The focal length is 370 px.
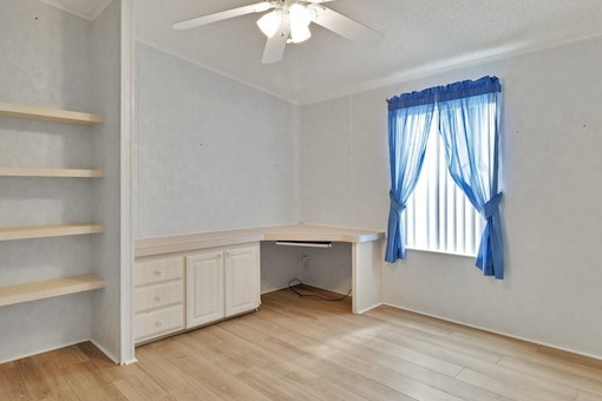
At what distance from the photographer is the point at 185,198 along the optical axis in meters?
3.58

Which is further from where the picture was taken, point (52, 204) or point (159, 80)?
point (159, 80)

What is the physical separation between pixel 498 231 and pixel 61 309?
3.58m

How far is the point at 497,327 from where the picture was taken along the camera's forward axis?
3.19 metres

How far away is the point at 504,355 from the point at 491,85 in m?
2.13

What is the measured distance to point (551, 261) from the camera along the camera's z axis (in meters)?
2.90

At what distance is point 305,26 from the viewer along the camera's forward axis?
2.05 metres

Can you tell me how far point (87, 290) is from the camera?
9.37 feet

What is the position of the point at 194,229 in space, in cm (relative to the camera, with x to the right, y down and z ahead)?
(-108, 29, 364)

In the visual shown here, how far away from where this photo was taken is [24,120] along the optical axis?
8.55 ft

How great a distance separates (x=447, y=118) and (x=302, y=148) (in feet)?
6.22

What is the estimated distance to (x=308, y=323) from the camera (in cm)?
338

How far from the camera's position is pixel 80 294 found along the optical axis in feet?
9.54

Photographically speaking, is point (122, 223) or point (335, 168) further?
point (335, 168)

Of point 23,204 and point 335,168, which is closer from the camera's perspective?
point 23,204

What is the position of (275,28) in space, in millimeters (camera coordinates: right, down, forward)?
(-153, -1016, 2153)

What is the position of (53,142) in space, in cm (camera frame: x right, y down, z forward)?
(-191, -45, 275)

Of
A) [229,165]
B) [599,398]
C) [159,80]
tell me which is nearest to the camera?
[599,398]

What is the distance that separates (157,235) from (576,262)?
11.2 ft

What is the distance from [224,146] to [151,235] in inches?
47.6

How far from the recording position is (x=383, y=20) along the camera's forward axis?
8.69 feet

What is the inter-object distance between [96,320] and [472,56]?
3.78 metres

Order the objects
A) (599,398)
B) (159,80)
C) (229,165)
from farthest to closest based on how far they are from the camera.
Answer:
(229,165), (159,80), (599,398)
